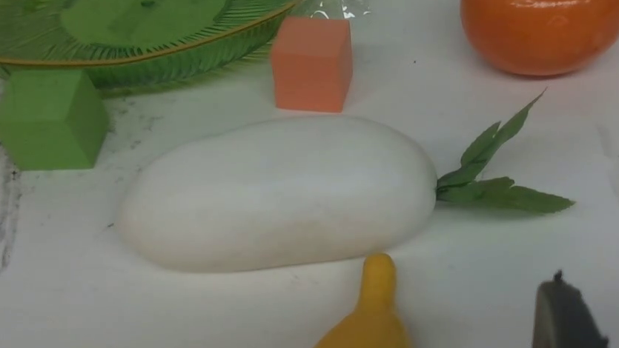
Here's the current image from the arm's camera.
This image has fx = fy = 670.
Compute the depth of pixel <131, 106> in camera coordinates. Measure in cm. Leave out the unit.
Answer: 37.1
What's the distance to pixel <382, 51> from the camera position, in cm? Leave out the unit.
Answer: 39.2
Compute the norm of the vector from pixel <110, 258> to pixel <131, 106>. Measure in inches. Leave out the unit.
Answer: 4.1
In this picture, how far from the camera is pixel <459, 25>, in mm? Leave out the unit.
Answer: 405
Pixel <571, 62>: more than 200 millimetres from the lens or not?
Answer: yep
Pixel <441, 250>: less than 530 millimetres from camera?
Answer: yep
